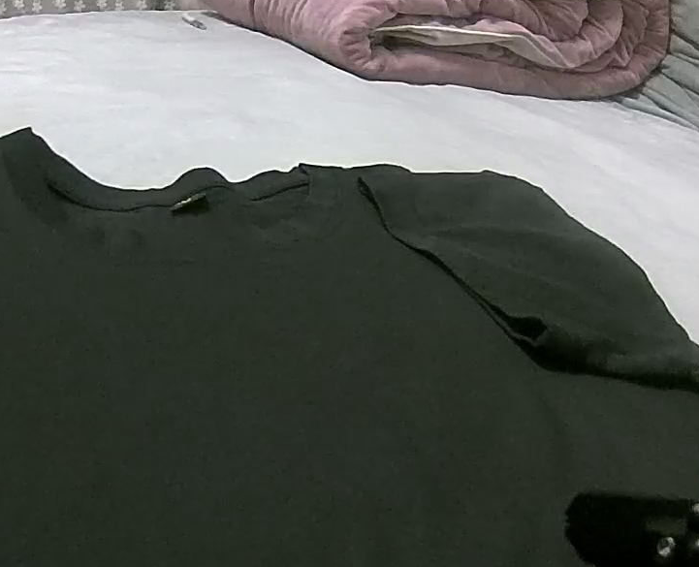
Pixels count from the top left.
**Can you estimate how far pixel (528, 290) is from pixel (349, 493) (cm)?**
Straight line: 15.1 centimetres.

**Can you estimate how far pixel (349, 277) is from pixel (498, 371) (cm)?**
Straight line: 7.5 centimetres.

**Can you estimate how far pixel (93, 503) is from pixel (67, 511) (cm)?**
Straight line: 0.7 centimetres.

